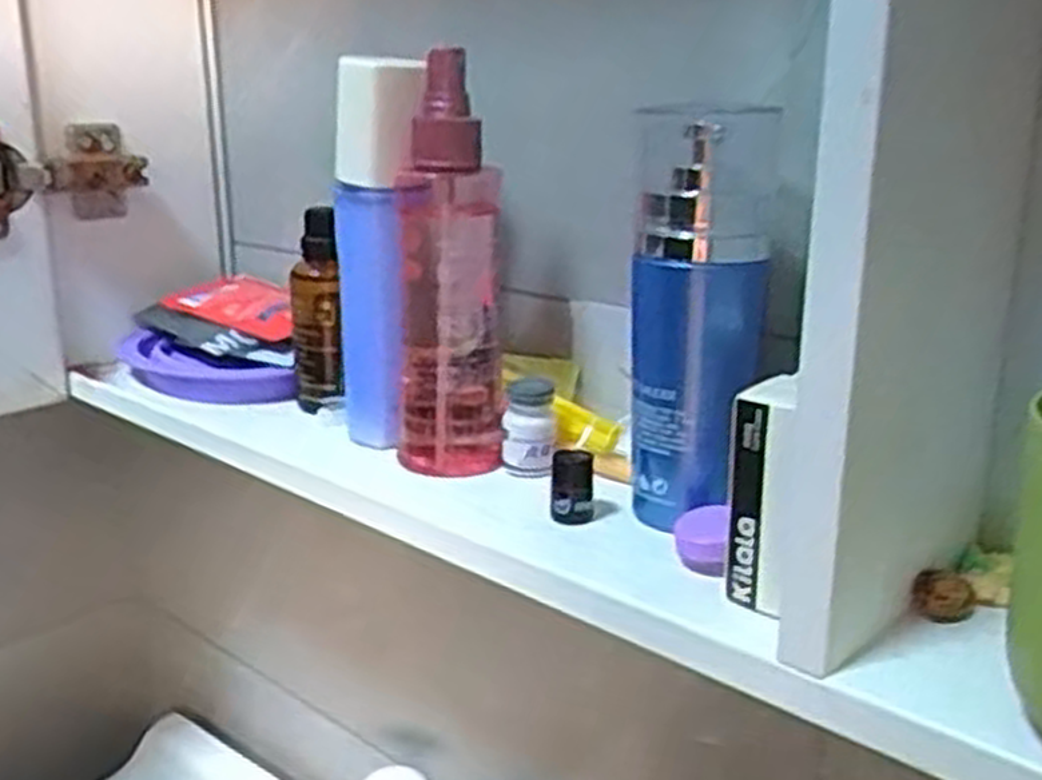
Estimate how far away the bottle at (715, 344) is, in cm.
37.3
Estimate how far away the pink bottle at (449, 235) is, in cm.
42.1
